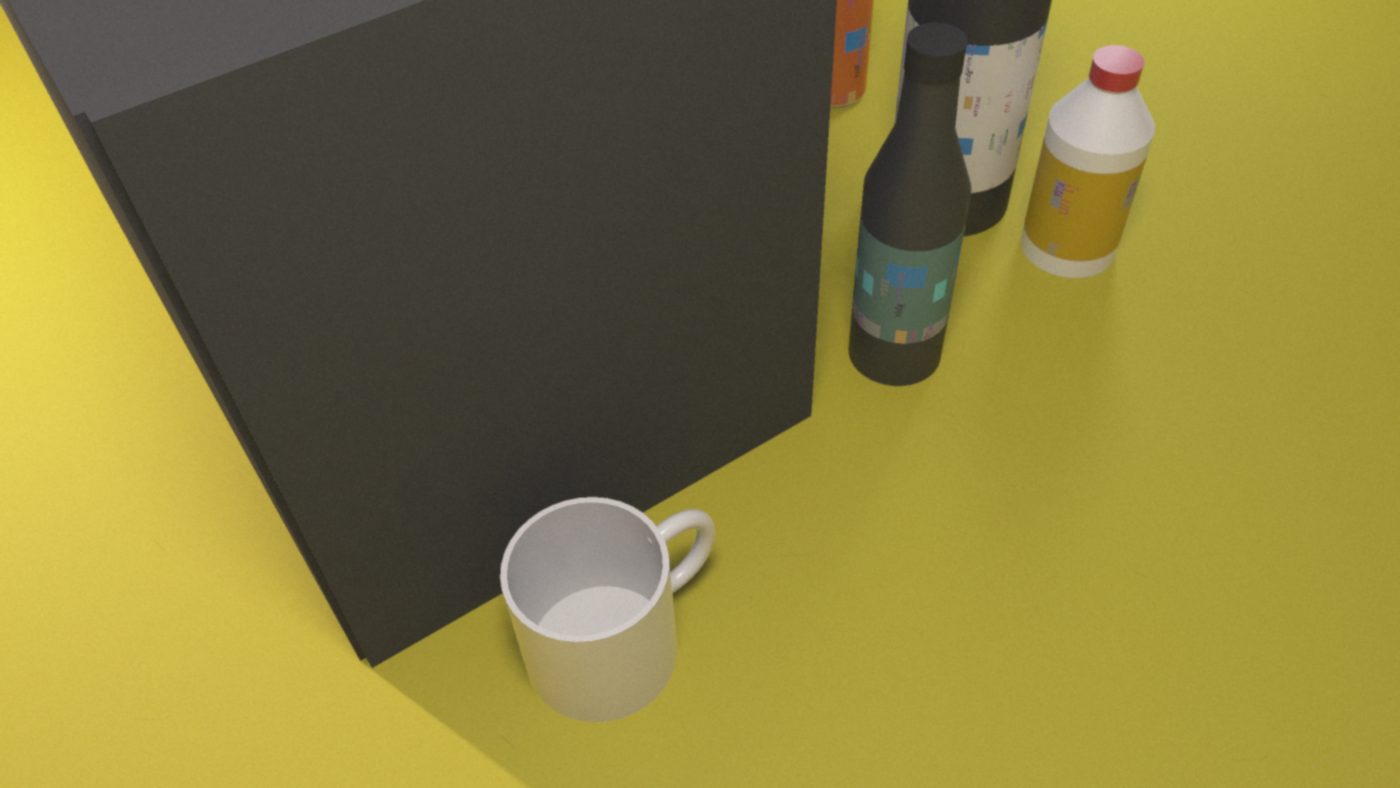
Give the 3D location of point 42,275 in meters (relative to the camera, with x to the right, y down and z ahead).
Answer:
(-0.469, -0.084, 0.841)

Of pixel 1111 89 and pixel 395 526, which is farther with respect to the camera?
pixel 1111 89

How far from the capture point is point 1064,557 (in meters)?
0.661

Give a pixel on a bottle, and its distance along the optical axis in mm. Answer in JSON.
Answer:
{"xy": [912, 219], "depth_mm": 643}

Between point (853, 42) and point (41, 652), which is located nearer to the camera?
point (41, 652)

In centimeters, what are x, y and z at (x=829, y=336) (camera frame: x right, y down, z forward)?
(8.5, -3.8, 77.7)

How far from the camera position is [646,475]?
0.667 m

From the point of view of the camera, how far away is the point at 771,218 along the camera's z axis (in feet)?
1.923

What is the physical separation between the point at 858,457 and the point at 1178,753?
0.774 ft

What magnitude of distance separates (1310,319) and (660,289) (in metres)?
0.465

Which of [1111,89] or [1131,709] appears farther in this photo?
[1111,89]

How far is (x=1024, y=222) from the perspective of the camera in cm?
81.9

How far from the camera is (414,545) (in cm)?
58.5

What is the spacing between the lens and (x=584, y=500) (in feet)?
1.948

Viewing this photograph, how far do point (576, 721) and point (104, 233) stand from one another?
54.0 centimetres

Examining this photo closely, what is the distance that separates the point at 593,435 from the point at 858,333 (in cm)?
20.4

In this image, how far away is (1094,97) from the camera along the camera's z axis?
72.1cm

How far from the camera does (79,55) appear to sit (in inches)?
15.23
